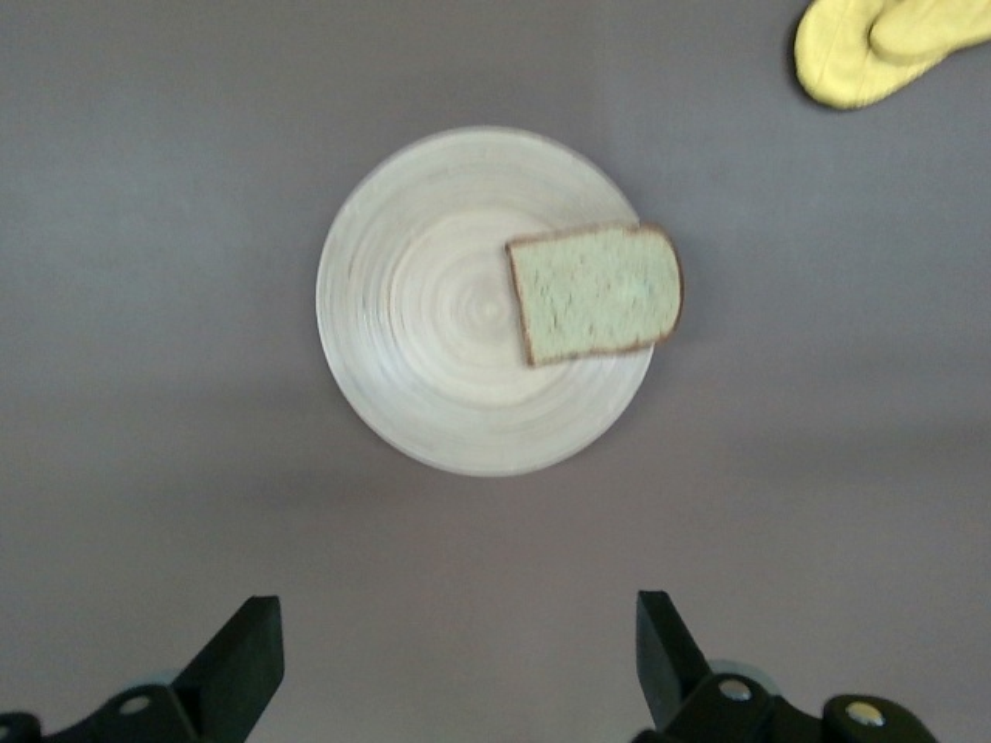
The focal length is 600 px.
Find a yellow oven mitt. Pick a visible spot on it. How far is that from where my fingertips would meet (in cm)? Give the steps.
Where the fingertips would meet: pixel (462, 605), depth ≈ 16.4 cm
Yellow oven mitt: pixel (881, 47), depth ≈ 49.1 cm
Forward = object depth − fingertip depth = 49.1 − 16.4 = 32.7 cm
Right of the fingertips ≈ 32.5 cm
Down from the fingertips ≈ -33.6 cm
Total distance = √(forward² + right² + down²) = √(32.7² + 32.5² + (-33.6)²) = 57.0 cm
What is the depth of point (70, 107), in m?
0.539
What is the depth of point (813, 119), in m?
0.525
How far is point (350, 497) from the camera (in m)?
0.602
